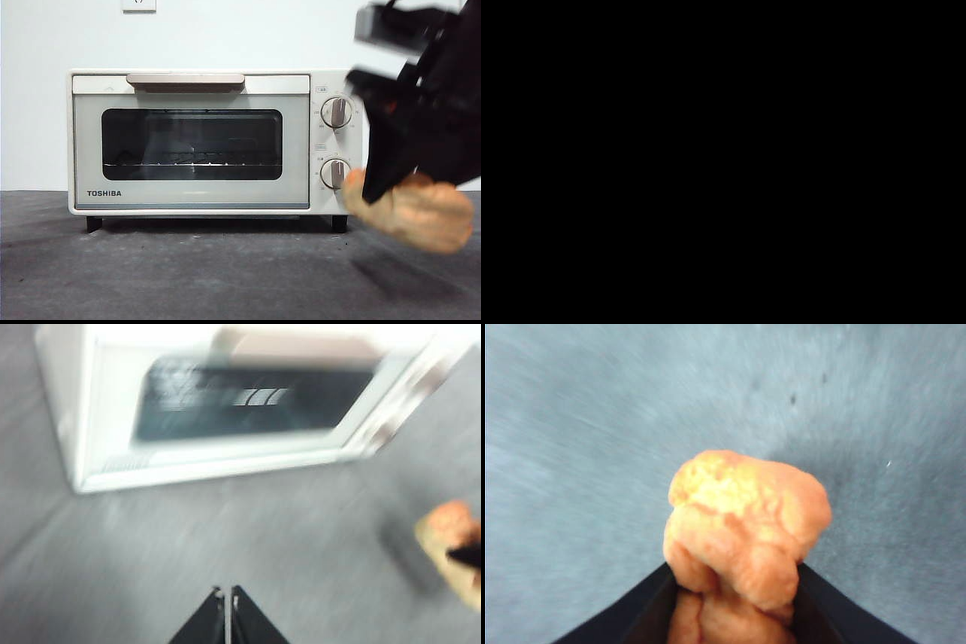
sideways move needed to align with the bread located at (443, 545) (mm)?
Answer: 200 mm right
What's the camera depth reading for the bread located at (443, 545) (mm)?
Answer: 386 mm
